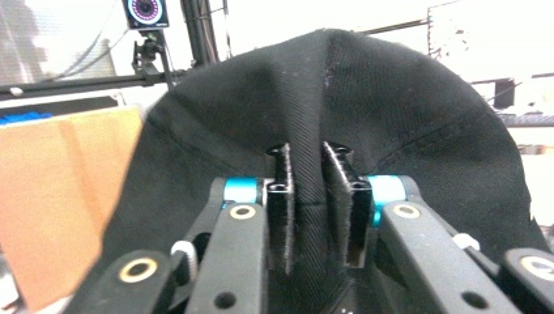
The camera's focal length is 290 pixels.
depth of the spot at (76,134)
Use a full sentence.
Along the camera's viewing axis, the spot at (76,134) is 1.42 meters out.
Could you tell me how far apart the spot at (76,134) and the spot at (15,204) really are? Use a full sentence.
distance from the spot at (76,134) to the spot at (15,204) is roughly 0.40 meters
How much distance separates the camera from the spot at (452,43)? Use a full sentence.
The spot at (452,43) appears at a camera distance of 1.27 meters.
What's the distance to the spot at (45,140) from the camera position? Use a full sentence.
In camera coordinates, the spot at (45,140) has a depth of 1.32 meters.
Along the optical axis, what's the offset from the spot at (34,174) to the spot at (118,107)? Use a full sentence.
Measured from the camera, the spot at (118,107) sits behind the spot at (34,174) by 0.34 meters.
